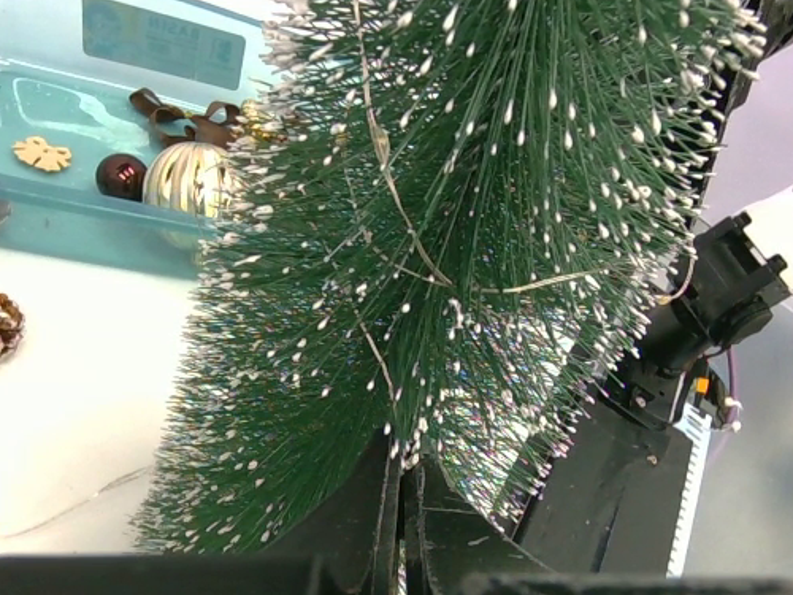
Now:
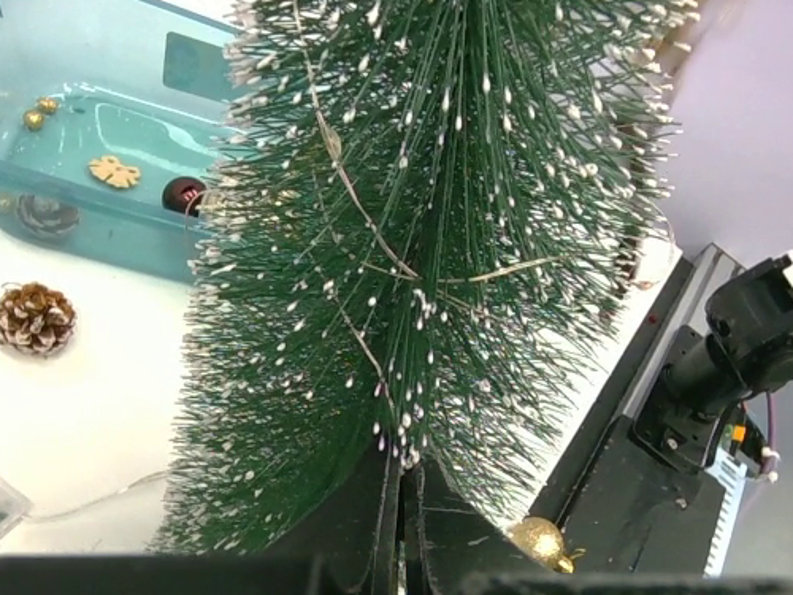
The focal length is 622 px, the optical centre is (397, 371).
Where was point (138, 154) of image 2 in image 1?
[66, 133]
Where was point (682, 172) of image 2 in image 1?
hidden
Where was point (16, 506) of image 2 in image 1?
out of view
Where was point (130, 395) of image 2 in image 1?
[88, 399]
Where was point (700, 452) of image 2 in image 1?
[667, 408]
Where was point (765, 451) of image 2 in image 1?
[727, 401]
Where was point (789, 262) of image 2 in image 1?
[748, 220]
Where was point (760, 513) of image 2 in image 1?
[725, 461]
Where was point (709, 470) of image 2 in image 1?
[677, 425]
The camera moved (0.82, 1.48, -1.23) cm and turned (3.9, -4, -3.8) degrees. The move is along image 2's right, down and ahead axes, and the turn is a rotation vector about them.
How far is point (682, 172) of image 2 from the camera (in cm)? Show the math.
Same point in image 1: hidden, so can't triangulate
Estimated depth ≈ 78.8 cm
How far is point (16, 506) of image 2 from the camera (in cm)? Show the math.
Same point in image 1: out of view, so can't triangulate
Estimated depth ≈ 33.0 cm
